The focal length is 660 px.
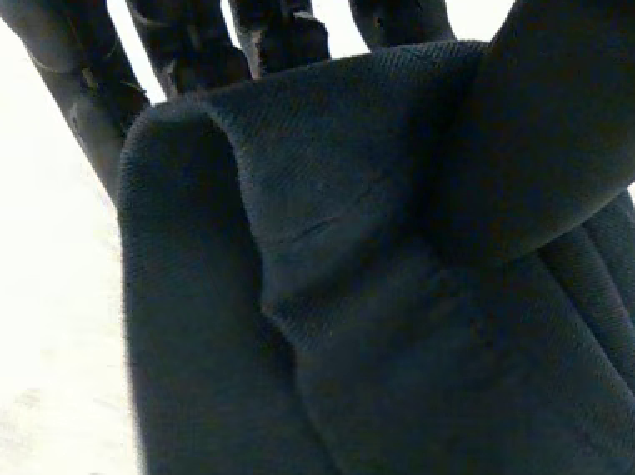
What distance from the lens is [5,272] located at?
0.59 m

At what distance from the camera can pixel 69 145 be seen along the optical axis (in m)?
0.66

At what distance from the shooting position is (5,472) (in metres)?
0.53

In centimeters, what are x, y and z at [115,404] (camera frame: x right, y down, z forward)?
(-17.4, 14.5, 57.1)

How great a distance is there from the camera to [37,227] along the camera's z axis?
618 mm

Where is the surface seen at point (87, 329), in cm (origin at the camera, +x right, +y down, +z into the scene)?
(-20.4, 8.2, 59.2)

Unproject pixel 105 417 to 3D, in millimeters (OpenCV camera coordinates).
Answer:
(-181, 155, 565)

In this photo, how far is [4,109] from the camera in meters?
0.66

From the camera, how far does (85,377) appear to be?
1.884 feet

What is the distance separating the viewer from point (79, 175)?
2.127ft

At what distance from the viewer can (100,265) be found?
2.029 ft

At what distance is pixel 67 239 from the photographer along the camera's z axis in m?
0.62
